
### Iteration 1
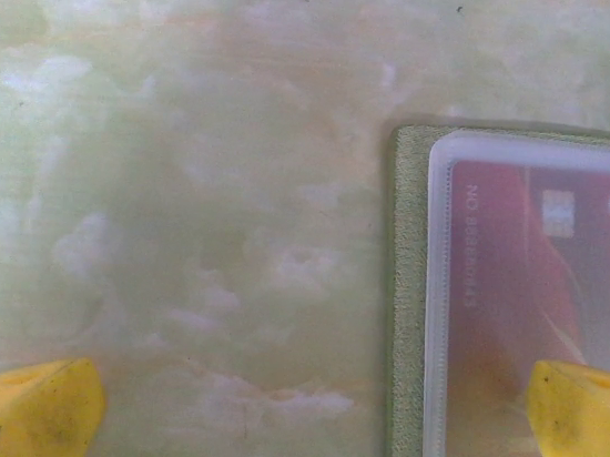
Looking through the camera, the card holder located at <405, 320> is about 10.6 cm away.

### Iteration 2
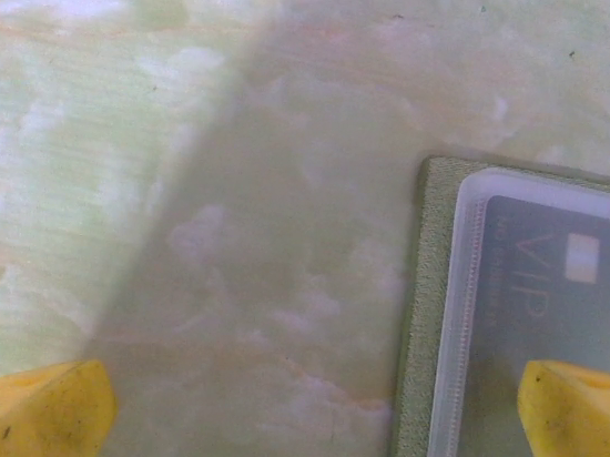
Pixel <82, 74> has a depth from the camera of 9.9 cm.
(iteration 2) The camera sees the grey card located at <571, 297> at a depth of 10.7 cm.
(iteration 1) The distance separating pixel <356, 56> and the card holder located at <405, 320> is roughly 6.8 cm.
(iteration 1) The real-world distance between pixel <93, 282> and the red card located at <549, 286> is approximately 10.9 cm.
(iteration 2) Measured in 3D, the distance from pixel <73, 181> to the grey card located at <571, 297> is 12.1 cm.
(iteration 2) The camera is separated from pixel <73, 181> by 9.7 cm.
